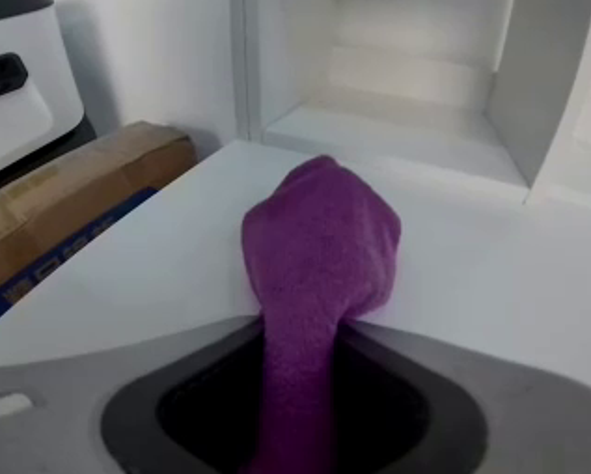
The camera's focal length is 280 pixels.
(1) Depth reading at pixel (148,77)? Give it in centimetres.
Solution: 57.0
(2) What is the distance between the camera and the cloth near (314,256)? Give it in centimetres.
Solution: 10.6
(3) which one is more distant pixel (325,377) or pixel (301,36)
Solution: pixel (301,36)
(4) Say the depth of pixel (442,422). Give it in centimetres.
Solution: 5.1
